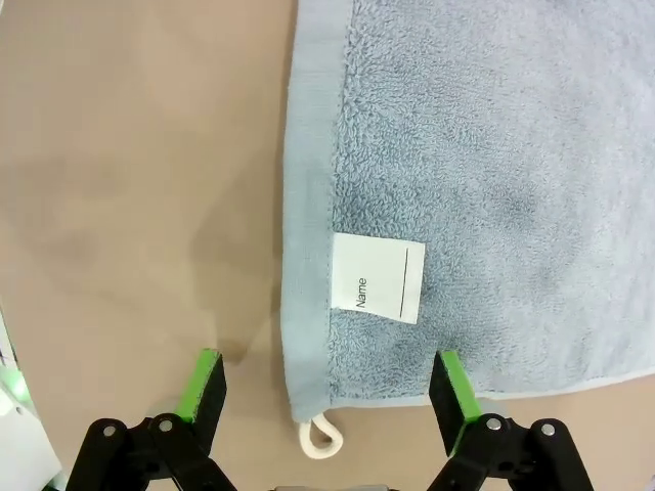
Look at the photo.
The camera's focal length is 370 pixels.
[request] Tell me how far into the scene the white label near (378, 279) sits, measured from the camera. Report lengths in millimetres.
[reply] approx. 139 mm
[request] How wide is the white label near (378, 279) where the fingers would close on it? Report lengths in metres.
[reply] approx. 0.034 m
